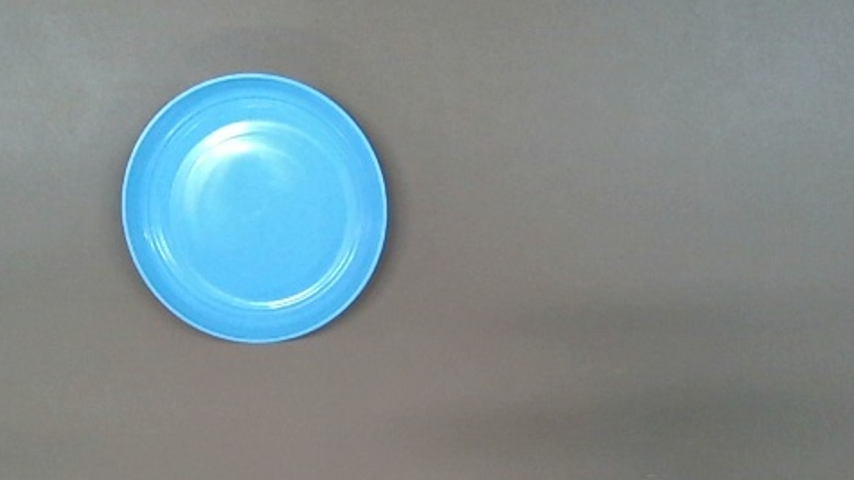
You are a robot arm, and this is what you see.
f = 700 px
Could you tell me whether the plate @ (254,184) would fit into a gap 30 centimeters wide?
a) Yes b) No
a
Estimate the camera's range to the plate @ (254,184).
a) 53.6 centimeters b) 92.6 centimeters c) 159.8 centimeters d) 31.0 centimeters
a
